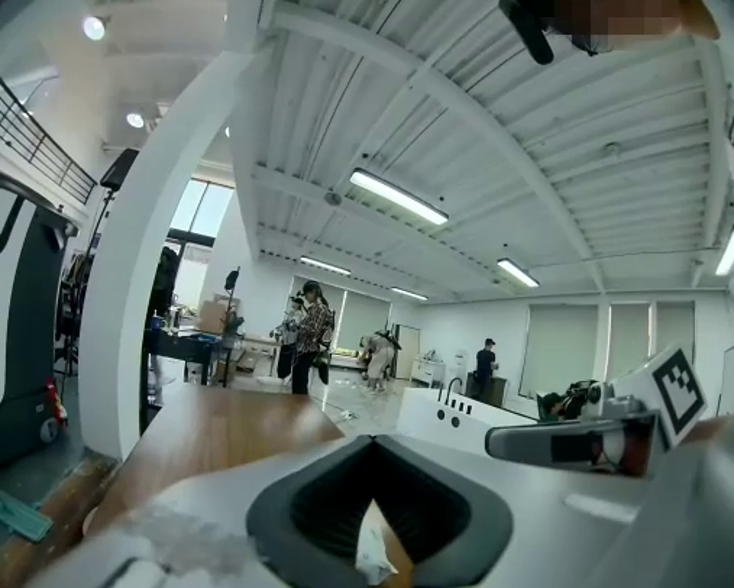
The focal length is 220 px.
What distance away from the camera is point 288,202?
3.267 metres

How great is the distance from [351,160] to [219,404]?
226.2 centimetres

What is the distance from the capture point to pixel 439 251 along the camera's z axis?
11.138 feet

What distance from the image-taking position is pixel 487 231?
284.0 centimetres

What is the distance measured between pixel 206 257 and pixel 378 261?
4744mm

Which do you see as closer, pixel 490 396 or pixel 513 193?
pixel 513 193

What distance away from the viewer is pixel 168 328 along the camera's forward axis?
1179mm

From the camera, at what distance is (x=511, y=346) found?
402.1cm

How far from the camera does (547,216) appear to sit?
2167 millimetres

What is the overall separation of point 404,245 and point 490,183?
1980 mm

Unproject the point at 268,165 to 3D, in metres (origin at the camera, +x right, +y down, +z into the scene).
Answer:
(-1.219, -1.643, 2.475)

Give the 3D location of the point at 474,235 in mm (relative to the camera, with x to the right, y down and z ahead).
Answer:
(1566, -891, 3039)

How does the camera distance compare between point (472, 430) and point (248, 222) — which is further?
point (248, 222)

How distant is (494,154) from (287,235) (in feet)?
12.420

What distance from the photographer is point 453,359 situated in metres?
4.748

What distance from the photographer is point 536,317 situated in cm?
390.9

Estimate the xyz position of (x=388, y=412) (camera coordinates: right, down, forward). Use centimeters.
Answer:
(33.6, 178.5, 301.0)

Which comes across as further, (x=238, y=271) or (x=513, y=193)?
(x=238, y=271)

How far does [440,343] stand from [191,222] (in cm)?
751.9

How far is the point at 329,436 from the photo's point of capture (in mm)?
619

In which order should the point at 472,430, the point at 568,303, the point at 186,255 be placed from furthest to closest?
the point at 186,255, the point at 568,303, the point at 472,430

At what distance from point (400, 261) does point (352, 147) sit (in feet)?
9.058

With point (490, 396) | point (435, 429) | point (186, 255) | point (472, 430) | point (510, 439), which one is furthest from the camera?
point (186, 255)
